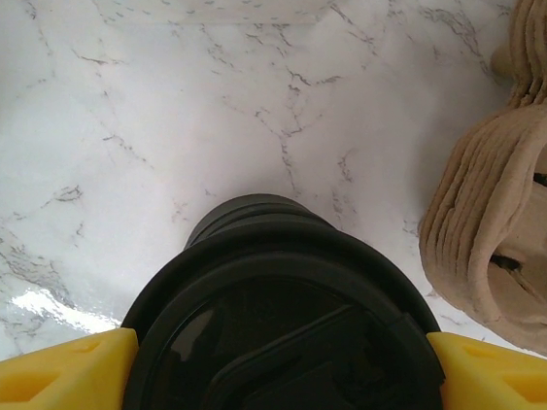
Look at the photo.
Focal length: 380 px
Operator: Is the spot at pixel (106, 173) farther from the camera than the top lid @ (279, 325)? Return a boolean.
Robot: True
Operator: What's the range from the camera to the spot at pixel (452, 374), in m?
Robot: The camera is 0.076 meters from the spot at pixel (452, 374).
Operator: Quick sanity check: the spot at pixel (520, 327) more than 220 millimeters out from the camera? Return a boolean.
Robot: False
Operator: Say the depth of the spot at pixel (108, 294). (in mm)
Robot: Looks like 214 millimeters.
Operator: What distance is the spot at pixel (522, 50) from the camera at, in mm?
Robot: Depth: 173 millimeters.
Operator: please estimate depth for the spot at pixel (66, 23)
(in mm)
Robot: Somewhere near 191 millimeters.
